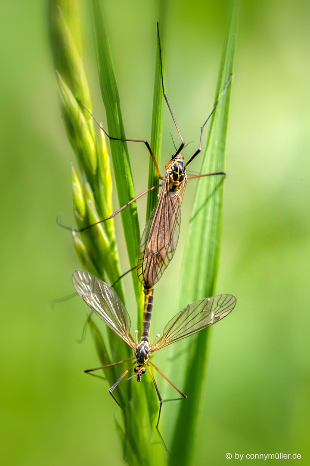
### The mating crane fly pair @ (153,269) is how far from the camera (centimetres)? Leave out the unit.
4.5

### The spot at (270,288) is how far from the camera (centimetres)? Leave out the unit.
5.9

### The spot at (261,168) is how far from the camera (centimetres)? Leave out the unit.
6.3

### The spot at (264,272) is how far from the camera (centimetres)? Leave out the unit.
5.9

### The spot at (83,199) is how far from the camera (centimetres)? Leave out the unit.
3.7

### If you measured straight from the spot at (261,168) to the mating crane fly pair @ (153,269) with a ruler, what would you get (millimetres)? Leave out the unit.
32

